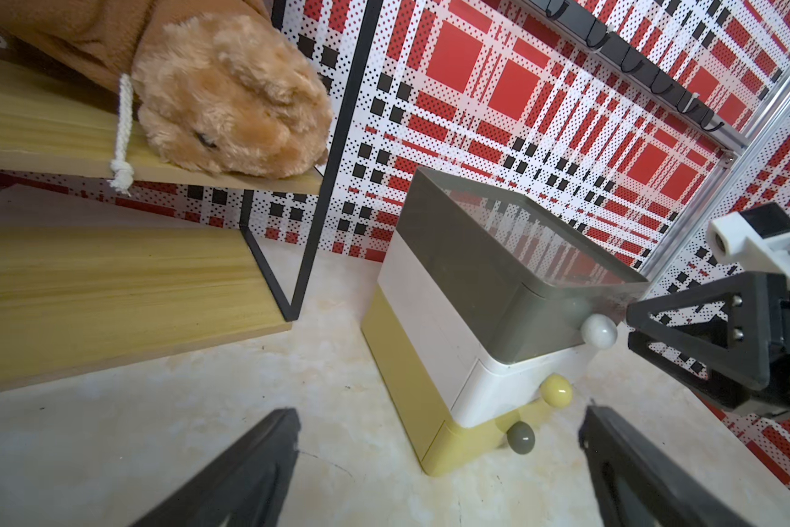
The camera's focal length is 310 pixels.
The tan plush toy sideways from the fingers: how far? Use millimeters. Roughly is fine. Say it as you would aloud.
left one hundred twenty-nine millimetres
How far ahead of the fingertips is the tan plush toy, measured along the gripper's pointing direction? Use millimeters. Roughly is fine. Say it as you would aloud.
one hundred forty-eight millimetres
What up/down adjustment of the end effector, in its own frame, centers it on the tan plush toy? Use millimeters. Roughly is fine. Say it as you would aloud.
up seventy-two millimetres
